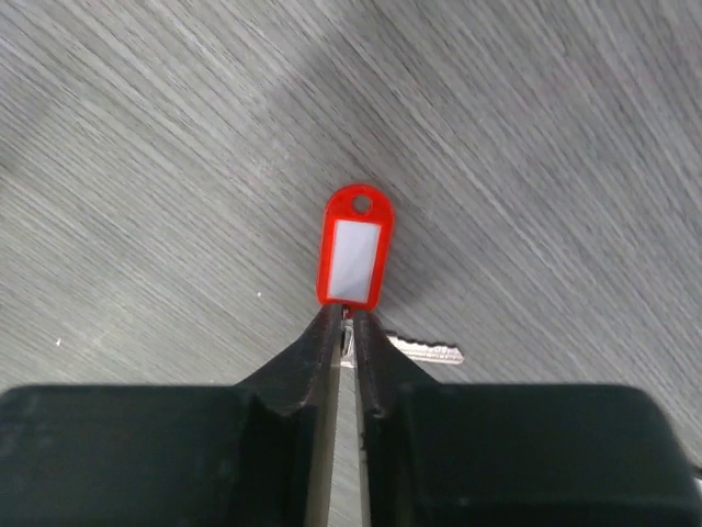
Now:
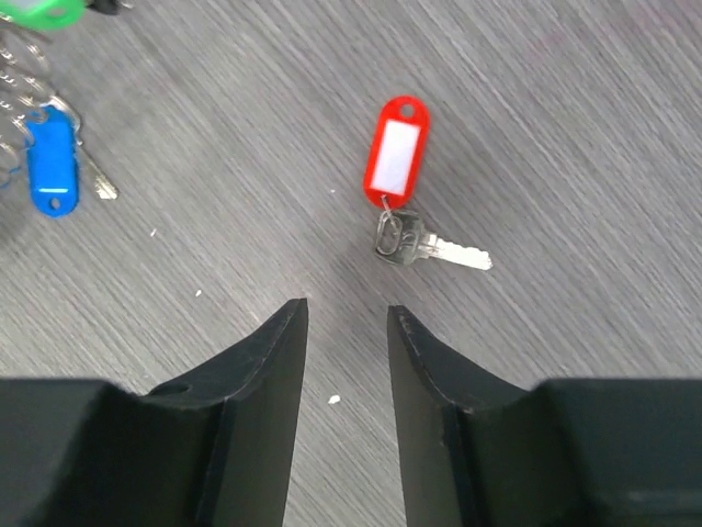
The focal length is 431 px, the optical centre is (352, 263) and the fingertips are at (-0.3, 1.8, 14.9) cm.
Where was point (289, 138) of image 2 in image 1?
[190, 239]
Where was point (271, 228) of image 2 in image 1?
[195, 334]
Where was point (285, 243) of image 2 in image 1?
[215, 346]
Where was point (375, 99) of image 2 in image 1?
[308, 195]
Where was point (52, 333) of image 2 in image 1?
out of view
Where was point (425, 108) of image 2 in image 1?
[384, 199]
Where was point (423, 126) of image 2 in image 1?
[386, 222]
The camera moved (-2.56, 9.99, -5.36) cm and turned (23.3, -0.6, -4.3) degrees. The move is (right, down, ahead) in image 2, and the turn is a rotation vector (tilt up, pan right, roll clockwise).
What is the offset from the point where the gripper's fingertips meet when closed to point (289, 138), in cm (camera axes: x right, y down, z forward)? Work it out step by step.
Same point in image 1: (190, 239)
Lens distortion: small
Without the rotation = (190, 239) rotated by (-23.3, 0.6, 4.3) degrees = (182, 407)
Disparity in y = 407 - 138 = 269 px
Pixels from centre = 407 - 263 = 144 px
Depth = (focal length * move down - pixels from centre * move ahead) / disparity = (431 * 9.99 - 144 * (-5.36)) / 269 = (4305.69 - (-771.84)) / 269 = 5077.53 / 269 = 18.9 cm
Right of the camera = (x - centre x) * depth / focal length = (289 - 352) * 18.9 / 431 = -2.8 cm
Down from the camera = (y - centre y) * depth / focal length = (138 - 263) * 18.9 / 431 = -5.5 cm
From the fingertips = (right, down, depth) - fingertips = (-2.8, -5.5, 18.9) - (-0.3, 1.8, 14.9) = (-2.5, -7.3, 4.0) cm
Between the fingers? no
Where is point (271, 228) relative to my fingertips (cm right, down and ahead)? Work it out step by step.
Same point in image 1: (195, 334)
Lens distortion: small
Without the rotation = (195, 334) rotated by (-23.3, 0.6, 4.3) degrees = (162, 523)
Disparity in y = 523 - 228 = 295 px
Pixels from centre = 523 - 263 = 260 px
Depth = (focal length * move down - pixels from centre * move ahead) / disparity = (431 * 9.99 - 260 * (-5.36)) / 295 = (4305.69 - (-1393.6)) / 295 = 5699.29 / 295 = 19.3 cm
Right of the camera = (x - centre x) * depth / focal length = (271 - 352) * 19.3 / 431 = -3.6 cm
Down from the camera = (y - centre y) * depth / focal length = (228 - 263) * 19.3 / 431 = -1.6 cm
From the fingertips = (right, down, depth) - fingertips = (-3.6, -1.6, 19.3) - (-0.3, 1.8, 14.9) = (-3.3, -3.4, 4.4) cm
Between the fingers? no
